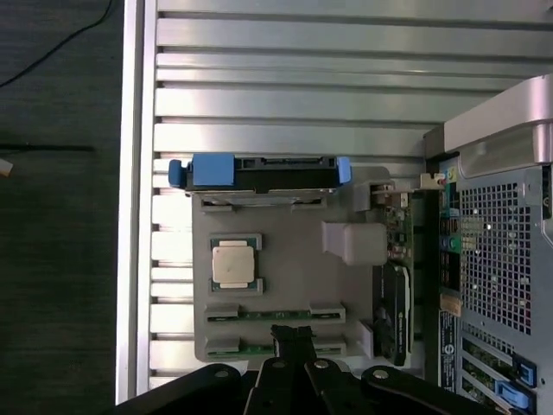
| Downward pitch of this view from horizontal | 86° |
